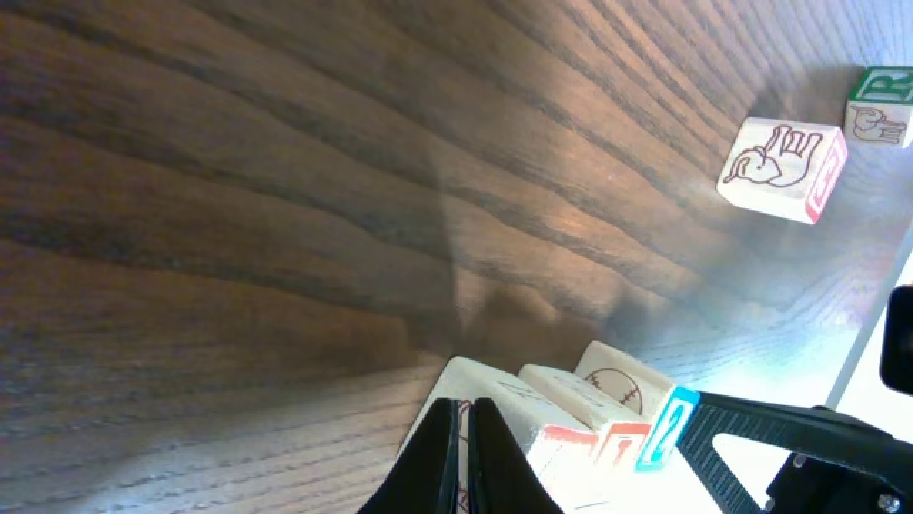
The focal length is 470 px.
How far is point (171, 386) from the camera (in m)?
0.073
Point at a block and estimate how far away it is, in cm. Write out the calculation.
Location: (788, 156)
Opposite edges: (771, 215), (793, 122)
Apparent span = √((793 − 771)² + (215 − 122)²) = 96 px
True span ≈ 3.5 cm
Distance from the camera = focal length × true span / apparent span = 470 × 3.5 / 96 = 17.1 cm
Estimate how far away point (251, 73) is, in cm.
6.6
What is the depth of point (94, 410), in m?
0.068
